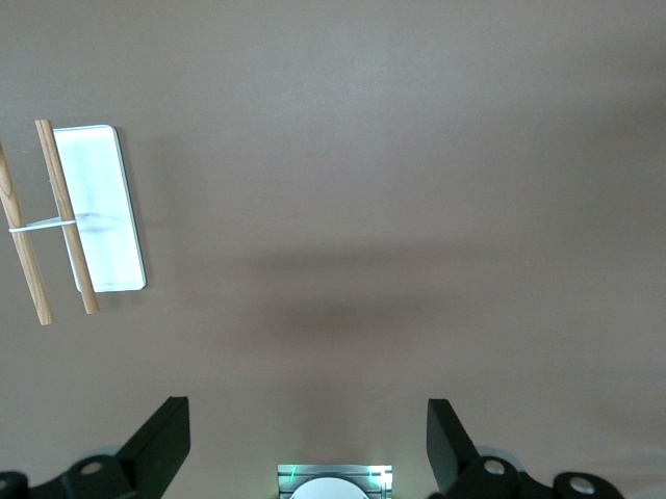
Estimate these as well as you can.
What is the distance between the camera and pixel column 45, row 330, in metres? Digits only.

0.653

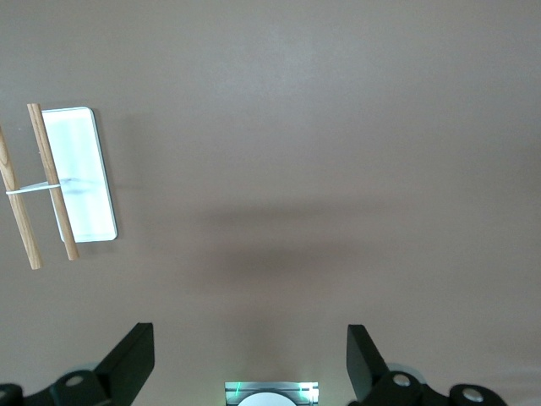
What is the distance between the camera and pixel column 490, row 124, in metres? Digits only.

0.547

